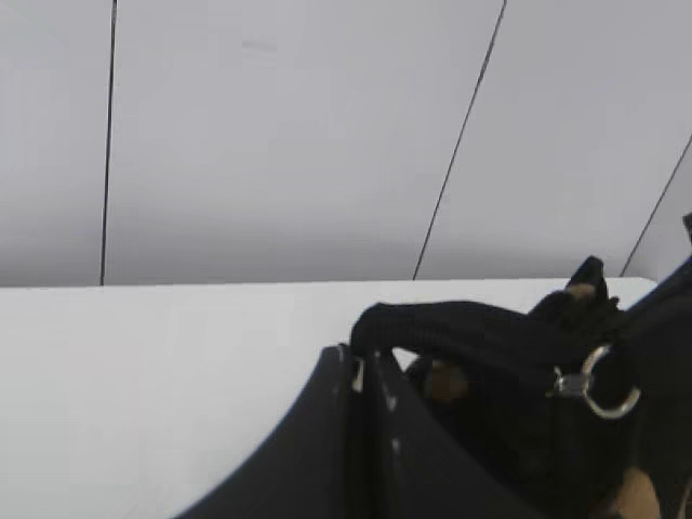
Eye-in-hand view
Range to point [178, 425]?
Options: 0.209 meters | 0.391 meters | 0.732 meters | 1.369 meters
0.391 meters
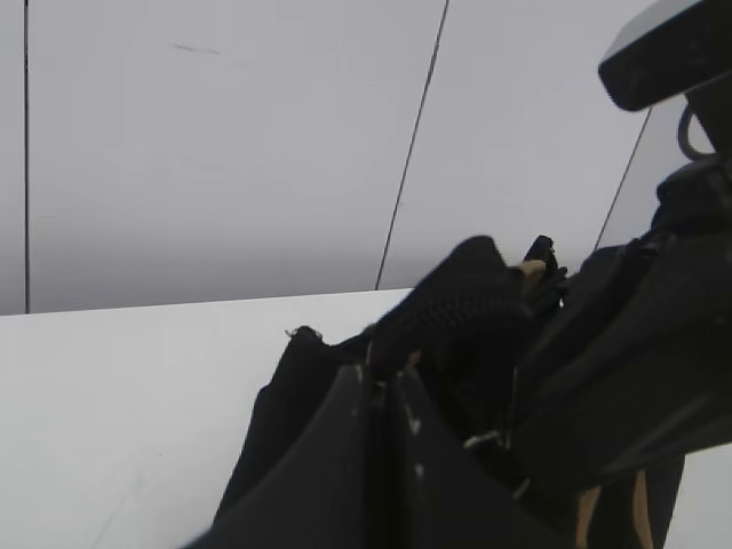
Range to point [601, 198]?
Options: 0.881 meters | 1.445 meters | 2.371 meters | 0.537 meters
0.881 meters
